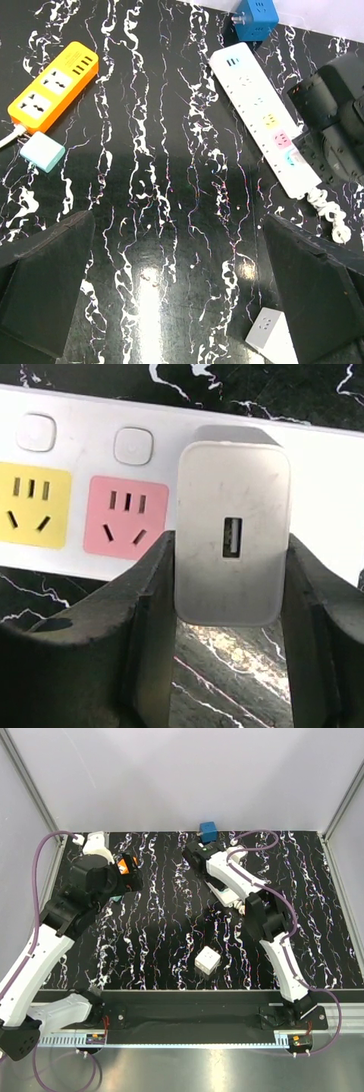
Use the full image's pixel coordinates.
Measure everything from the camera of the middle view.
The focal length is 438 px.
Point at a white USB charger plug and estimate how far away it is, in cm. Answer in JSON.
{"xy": [231, 529], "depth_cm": 12.1}
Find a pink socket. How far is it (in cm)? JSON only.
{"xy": [127, 513], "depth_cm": 18.2}
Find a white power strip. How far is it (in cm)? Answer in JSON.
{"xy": [42, 440], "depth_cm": 17.9}
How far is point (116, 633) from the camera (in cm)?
6.9
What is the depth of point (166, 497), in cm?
18.0
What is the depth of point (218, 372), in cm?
21.0
